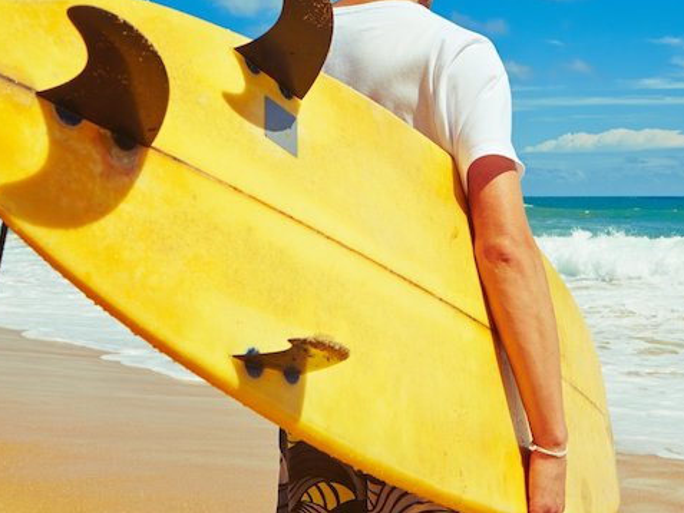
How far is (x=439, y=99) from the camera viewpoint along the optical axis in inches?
62.9

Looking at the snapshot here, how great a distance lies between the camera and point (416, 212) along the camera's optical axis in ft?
5.64

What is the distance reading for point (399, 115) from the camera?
5.65 ft

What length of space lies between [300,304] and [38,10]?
605 millimetres

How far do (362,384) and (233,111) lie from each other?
49 centimetres

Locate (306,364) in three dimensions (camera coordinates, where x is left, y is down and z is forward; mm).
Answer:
(52, 159, 1427)

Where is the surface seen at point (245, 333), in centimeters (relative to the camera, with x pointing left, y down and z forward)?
(14, 11, 144)

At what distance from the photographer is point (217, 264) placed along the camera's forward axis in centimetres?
147

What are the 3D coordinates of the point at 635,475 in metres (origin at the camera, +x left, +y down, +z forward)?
(-1.30, 0.97, 4.25)

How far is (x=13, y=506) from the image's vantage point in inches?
137

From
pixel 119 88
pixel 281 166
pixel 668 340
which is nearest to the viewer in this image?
pixel 119 88

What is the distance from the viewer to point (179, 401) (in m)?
5.42

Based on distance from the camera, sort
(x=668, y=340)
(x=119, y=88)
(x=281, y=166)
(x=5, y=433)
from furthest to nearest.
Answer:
(x=668, y=340), (x=5, y=433), (x=281, y=166), (x=119, y=88)

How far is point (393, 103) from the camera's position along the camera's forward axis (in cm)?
171

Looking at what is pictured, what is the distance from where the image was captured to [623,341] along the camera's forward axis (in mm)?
8125

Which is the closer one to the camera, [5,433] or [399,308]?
[399,308]

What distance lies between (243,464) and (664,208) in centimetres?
4937

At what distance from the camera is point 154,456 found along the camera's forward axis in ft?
14.0

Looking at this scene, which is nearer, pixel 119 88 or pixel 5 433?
pixel 119 88

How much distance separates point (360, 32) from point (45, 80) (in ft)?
1.80

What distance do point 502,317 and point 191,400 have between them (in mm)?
4126

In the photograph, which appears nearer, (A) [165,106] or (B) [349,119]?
(A) [165,106]

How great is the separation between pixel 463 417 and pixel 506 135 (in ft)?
1.55
